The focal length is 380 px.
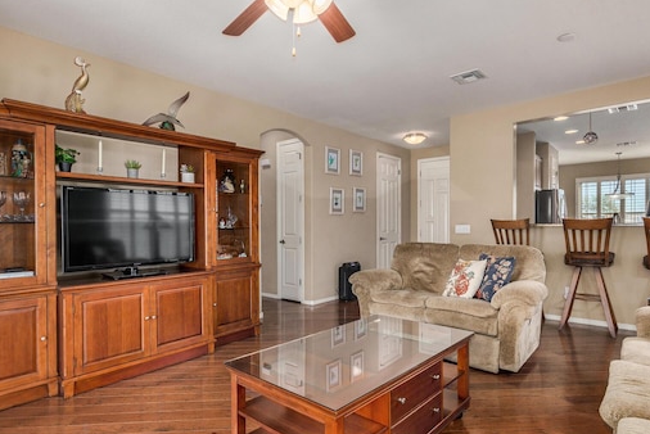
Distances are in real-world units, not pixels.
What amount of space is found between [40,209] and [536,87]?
4.61 m

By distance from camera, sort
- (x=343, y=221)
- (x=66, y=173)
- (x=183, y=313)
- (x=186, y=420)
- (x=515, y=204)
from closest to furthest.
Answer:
(x=186, y=420) → (x=66, y=173) → (x=183, y=313) → (x=515, y=204) → (x=343, y=221)

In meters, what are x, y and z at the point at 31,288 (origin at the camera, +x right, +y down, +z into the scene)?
(-1.87, 0.46, 2.35)

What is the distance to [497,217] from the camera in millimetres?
4869

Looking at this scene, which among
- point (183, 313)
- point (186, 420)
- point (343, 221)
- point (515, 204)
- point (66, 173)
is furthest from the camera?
point (343, 221)

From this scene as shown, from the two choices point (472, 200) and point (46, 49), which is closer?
point (46, 49)

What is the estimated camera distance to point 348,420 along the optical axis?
1.70m

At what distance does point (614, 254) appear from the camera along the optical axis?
13.8 feet

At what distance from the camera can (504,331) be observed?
2.86m

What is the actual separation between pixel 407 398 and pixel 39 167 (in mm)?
2616

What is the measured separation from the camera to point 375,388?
5.09ft

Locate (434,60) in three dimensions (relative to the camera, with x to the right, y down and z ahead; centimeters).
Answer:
(94, -134, 340)

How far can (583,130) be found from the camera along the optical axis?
15.4 feet

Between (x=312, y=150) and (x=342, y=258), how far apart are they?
67.0 inches

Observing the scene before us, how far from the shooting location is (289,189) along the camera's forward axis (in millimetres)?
5582

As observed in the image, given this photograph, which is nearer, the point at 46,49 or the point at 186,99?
the point at 46,49

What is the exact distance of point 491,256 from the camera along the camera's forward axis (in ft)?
11.4

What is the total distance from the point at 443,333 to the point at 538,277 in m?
1.41

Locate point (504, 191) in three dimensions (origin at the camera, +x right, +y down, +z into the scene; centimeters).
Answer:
(218, -30, 480)

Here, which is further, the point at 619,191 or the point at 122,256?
the point at 619,191

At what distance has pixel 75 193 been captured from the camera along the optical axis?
8.77 ft

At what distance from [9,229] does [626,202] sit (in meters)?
6.03

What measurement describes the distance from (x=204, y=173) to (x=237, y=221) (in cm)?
66
